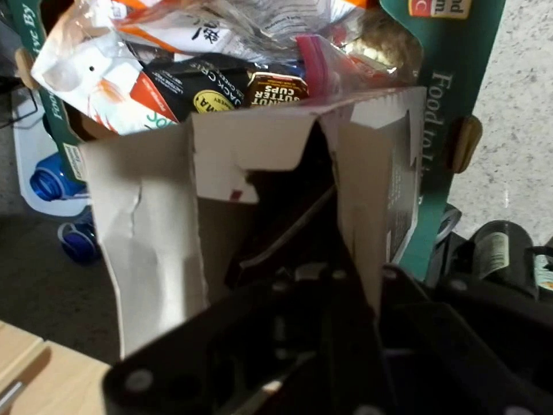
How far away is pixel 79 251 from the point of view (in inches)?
34.54

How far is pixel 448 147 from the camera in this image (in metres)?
0.445

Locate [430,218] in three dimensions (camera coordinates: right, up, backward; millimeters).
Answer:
(178, -12, -498)

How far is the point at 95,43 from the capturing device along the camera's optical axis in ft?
1.925

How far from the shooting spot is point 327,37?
475 millimetres

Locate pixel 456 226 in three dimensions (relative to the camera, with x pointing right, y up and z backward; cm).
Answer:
(33.9, -3.6, -81.2)

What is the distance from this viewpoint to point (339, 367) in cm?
8.1

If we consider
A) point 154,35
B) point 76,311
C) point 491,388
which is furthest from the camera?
point 76,311

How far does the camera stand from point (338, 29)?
0.465m

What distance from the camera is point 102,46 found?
23.37 inches

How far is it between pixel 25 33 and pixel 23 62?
4.1 centimetres

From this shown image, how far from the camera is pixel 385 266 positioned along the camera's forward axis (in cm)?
13.1

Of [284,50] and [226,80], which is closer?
[284,50]

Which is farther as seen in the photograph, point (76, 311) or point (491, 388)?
point (76, 311)

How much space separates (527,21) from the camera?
1.976ft

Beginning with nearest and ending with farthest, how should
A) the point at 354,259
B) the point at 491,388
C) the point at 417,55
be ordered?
the point at 491,388
the point at 354,259
the point at 417,55

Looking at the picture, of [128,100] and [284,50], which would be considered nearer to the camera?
[284,50]

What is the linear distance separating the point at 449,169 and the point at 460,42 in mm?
127

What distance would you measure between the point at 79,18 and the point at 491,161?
0.668 metres

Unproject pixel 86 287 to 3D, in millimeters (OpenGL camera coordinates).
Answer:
(-408, -172, -892)

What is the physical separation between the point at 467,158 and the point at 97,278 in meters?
0.777

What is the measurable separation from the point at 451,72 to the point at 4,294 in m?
0.952

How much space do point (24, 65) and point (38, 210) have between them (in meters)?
0.569
